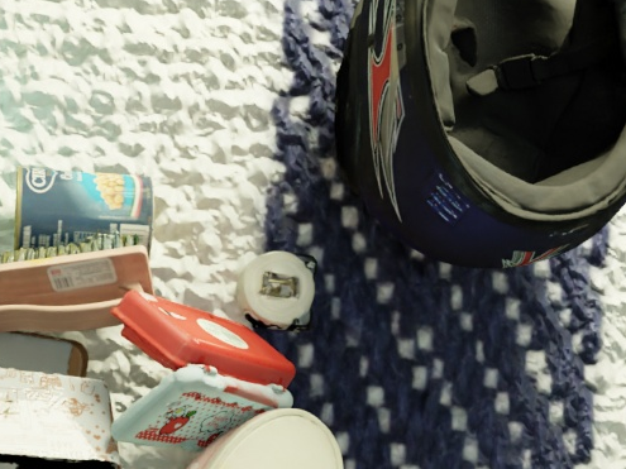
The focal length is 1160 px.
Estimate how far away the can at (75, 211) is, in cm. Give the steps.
Opposite edges: (16, 206), (153, 206)
Actual size ≈ 11.1 cm
Size in pixels = 153 - 16 = 137 px
Depth = focal length * actual size / size in pixels = 1160 * 11.1 / 137 = 94.0 cm
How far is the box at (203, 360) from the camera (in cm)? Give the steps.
Opposite edges: (128, 408), (289, 407)
Actual size ≈ 12.4 cm
Size in pixels = sqrt((289 - 128)^2 + (408 - 407)^2) = 161 px
Depth = focal length * actual size / size in pixels = 1160 * 12.4 / 161 = 89.3 cm
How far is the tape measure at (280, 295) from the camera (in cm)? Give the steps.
Opposite edges: (276, 250), (276, 329)
Actual size ≈ 6.7 cm
Size in pixels = 329 - 250 = 79 px
Depth = focal length * actual size / size in pixels = 1160 * 6.7 / 79 = 98.4 cm
